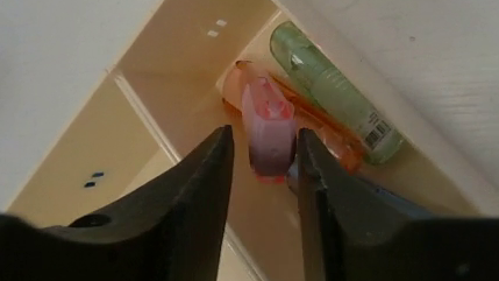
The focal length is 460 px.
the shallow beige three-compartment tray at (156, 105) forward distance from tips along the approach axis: 3.7 cm
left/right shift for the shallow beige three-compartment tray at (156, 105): 4.9 cm to the left
